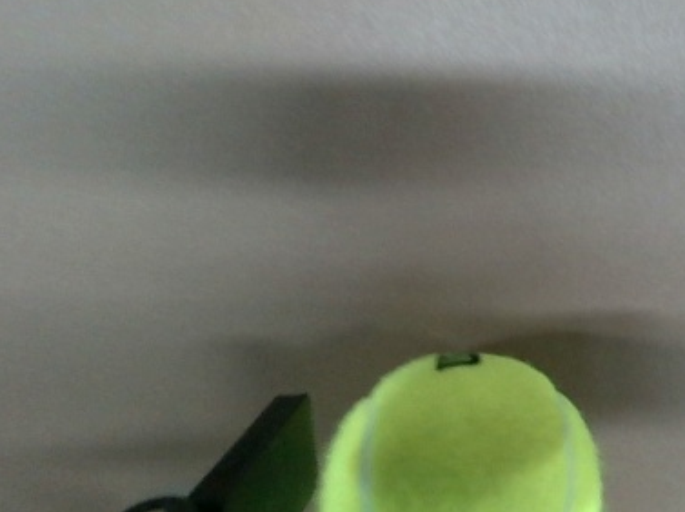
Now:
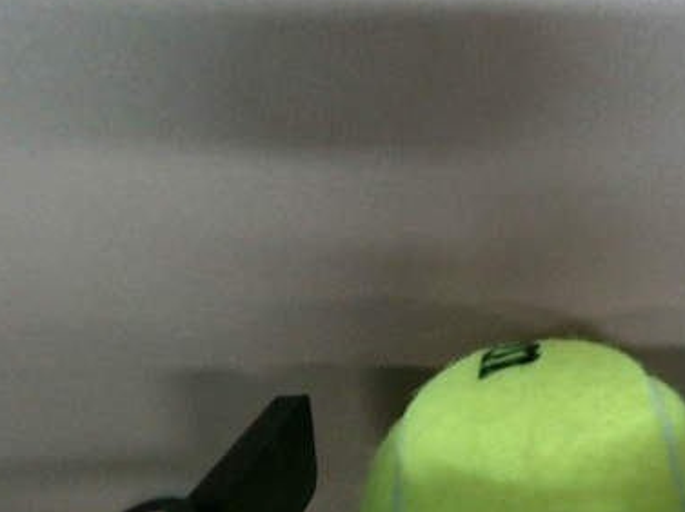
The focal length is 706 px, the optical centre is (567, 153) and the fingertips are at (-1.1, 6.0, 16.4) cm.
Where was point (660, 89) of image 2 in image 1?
[631, 140]
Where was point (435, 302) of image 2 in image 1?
[428, 303]
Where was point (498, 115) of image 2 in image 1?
[485, 161]
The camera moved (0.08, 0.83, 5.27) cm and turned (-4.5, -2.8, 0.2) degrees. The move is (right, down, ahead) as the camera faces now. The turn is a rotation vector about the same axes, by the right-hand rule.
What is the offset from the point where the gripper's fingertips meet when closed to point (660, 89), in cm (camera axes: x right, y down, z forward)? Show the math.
Match in image 1: (631, 140)
Lens distortion: small
Corrected for the turn = (631, 140) rotated by (4.5, 2.8, -0.2) degrees = (666, 84)
Disparity in x = 666 - 660 = 6 px, too small to triangulate
Depth by eye: about 14.9 cm
Right of the camera = (x - centre x) * depth / focal length = (660 - 567) * 14.9 / 706 = 2.0 cm
Down from the camera = (y - centre y) * depth / focal length = (89 - 153) * 14.9 / 706 = -1.4 cm
From the fingertips = (right, down, depth) - fingertips = (2.0, -1.4, 14.9) - (-1.1, 6.0, 16.4) = (3.1, -7.4, -1.5) cm
Is that point where the fingertips would close? no
